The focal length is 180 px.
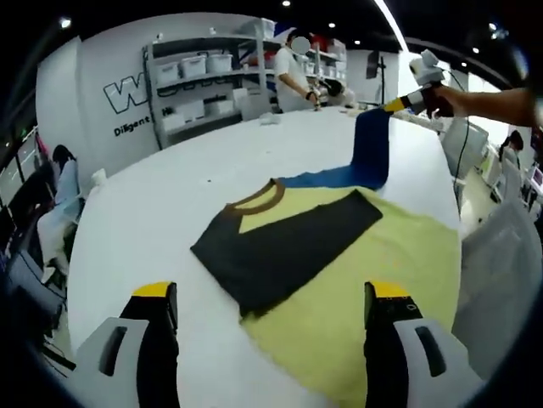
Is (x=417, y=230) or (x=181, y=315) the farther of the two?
(x=417, y=230)

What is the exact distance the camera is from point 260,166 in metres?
0.50

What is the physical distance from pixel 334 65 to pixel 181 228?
511.5 centimetres

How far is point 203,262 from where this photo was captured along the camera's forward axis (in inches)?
9.47

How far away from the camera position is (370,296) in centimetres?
8.6

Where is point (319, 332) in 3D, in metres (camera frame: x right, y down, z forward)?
(0.049, 0.143, 0.158)

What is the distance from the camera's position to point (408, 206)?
31.9cm

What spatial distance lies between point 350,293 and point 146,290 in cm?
21.7

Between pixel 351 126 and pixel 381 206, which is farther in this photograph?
pixel 351 126

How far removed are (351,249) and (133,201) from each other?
556mm

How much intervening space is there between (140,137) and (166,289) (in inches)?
102.63

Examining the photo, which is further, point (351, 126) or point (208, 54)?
point (208, 54)

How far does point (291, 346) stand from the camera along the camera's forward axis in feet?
0.49

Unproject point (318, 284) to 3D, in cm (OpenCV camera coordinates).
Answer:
(5.6, 10.4, 21.1)

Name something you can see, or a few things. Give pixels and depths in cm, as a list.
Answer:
- blue sleeve (372, 149): 38.6 cm
- white table (153, 212): 35.6 cm
- person (293, 76): 136.8 cm
- shirt (407, 255): 22.3 cm
- brown collar (260, 196): 37.2 cm
- yellow T-shirt (373, 255): 23.5 cm

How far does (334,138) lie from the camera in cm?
69.8

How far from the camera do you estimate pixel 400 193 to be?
1.175 feet

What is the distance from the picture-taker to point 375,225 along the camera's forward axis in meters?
0.28
